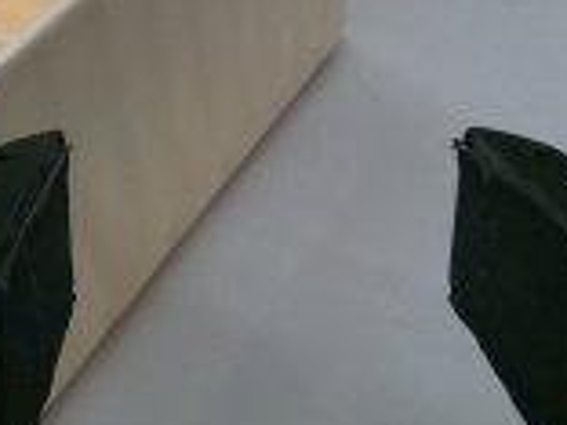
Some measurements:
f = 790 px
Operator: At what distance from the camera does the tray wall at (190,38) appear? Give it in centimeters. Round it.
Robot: approx. 16 cm
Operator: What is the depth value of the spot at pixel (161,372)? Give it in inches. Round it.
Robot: approx. 7 in
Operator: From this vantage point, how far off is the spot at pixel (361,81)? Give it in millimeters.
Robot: approx. 240 mm
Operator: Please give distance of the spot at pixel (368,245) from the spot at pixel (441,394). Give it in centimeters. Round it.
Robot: approx. 4 cm
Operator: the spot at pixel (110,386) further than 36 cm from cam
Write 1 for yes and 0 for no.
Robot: 0
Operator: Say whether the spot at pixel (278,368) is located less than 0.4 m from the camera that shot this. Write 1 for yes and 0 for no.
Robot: 1
